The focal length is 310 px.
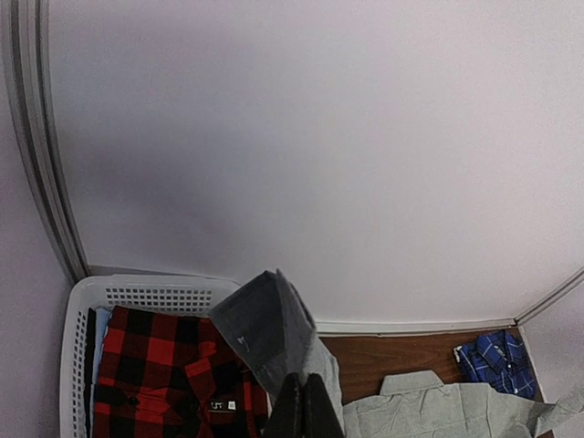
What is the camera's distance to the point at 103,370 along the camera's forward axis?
312 mm

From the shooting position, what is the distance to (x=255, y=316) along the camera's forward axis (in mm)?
134

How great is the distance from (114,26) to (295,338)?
0.856ft

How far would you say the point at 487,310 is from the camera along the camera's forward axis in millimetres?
714

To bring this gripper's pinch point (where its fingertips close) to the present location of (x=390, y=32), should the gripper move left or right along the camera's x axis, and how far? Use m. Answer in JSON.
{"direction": "right", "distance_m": 0.075}

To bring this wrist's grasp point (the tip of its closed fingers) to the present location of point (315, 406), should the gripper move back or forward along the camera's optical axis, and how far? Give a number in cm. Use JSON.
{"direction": "back", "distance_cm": 2.2}

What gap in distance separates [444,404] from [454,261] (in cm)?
32.1

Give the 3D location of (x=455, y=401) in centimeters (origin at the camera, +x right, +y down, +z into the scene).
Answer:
(34.4, 38.2, 54.4)

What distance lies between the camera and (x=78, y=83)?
206 mm

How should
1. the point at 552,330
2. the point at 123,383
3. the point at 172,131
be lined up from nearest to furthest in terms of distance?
the point at 172,131 < the point at 123,383 < the point at 552,330

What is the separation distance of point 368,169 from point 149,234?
0.920 feet

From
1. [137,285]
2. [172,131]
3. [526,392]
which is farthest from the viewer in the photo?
[526,392]

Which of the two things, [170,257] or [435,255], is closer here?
[170,257]

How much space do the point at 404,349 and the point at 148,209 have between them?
0.568 m

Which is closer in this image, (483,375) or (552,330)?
(483,375)

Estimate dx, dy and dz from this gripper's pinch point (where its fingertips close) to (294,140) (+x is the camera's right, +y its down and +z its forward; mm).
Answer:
(-7, -139, 197)

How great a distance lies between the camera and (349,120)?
0.280m

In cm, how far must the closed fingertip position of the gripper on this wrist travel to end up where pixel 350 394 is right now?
48.7

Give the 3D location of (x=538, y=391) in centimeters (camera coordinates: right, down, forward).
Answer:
(72.2, 49.1, 64.3)

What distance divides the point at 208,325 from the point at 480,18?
0.496 m

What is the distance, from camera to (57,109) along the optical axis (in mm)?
217

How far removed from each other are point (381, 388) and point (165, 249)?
453 mm

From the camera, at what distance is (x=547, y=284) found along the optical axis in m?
0.677

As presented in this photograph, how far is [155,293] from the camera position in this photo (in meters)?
0.412

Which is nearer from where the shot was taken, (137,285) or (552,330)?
(137,285)

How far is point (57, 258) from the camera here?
1.054 feet

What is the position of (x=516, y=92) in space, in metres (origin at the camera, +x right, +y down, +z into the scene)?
(0.238, -0.150, 0.258)
